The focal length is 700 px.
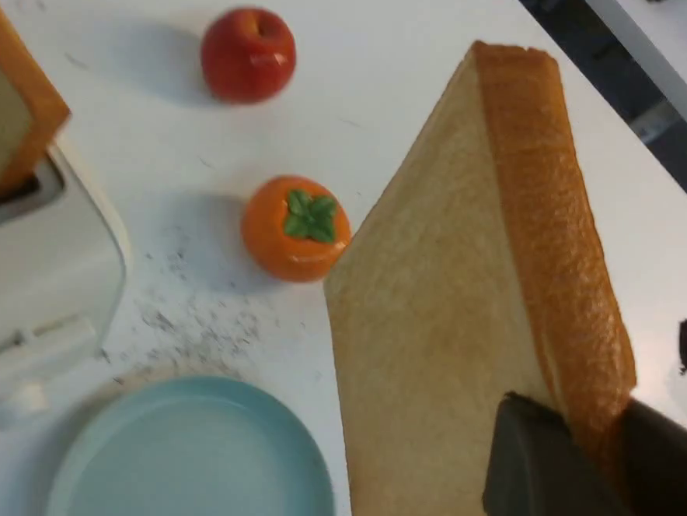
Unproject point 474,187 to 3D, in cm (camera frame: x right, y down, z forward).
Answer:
(2.5, -1.4, 13.9)

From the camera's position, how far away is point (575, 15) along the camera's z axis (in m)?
2.178

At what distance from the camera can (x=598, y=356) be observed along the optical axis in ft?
0.381

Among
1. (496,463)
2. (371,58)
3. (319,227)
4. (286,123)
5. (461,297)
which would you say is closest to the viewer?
(496,463)

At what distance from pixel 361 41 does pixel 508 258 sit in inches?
26.12

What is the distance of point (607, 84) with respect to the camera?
2.256 meters

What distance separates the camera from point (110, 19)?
611 mm

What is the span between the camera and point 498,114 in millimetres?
134

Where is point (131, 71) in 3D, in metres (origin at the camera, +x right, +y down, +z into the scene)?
(-0.181, -0.159, 0.596)

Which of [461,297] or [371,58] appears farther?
[371,58]

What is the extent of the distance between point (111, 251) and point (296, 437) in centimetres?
23.0

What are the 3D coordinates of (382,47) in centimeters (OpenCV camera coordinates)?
(4.1, -22.4, 76.1)

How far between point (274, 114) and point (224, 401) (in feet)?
0.927

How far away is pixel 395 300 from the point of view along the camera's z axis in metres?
0.180

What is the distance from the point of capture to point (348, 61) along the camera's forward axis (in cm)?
72.7

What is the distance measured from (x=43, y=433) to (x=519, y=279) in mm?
395

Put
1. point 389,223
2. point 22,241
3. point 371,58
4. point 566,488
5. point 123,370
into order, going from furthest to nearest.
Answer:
1. point 371,58
2. point 123,370
3. point 22,241
4. point 389,223
5. point 566,488

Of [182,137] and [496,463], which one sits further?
[182,137]

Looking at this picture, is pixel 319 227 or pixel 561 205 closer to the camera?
pixel 561 205

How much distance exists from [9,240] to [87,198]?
4.4 cm

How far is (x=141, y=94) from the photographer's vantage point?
1.933 feet

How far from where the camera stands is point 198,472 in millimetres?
465

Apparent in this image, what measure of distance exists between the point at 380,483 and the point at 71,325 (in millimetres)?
199
